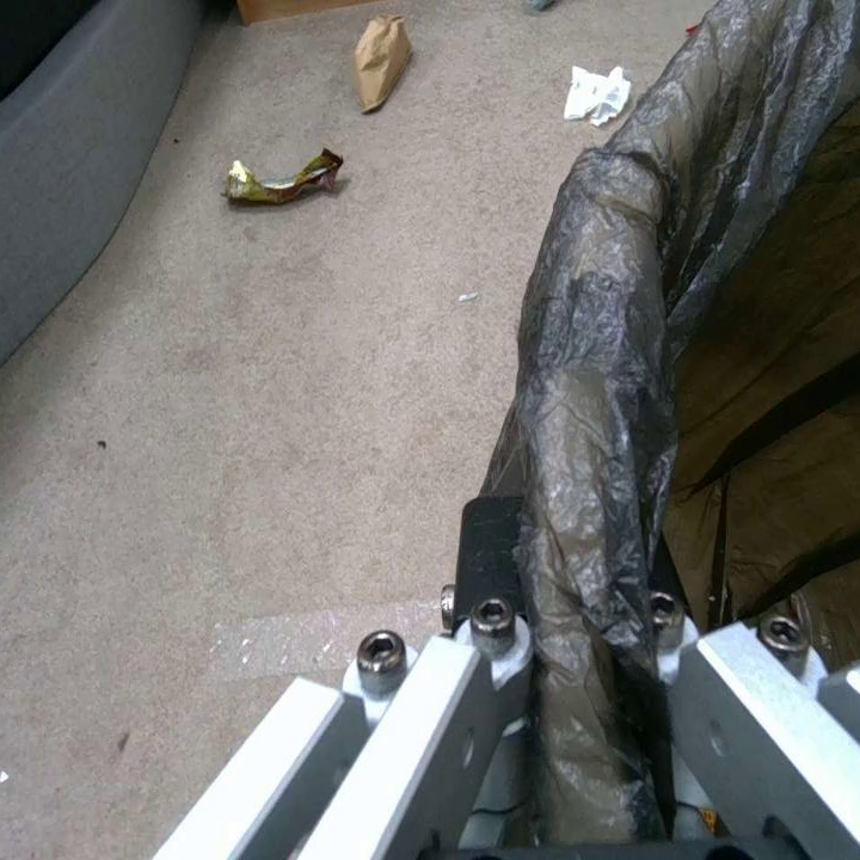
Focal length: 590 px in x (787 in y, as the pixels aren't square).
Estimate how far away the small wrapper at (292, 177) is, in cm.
88.5
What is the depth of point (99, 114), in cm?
87.6
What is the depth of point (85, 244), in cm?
84.3
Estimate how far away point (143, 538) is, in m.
0.597
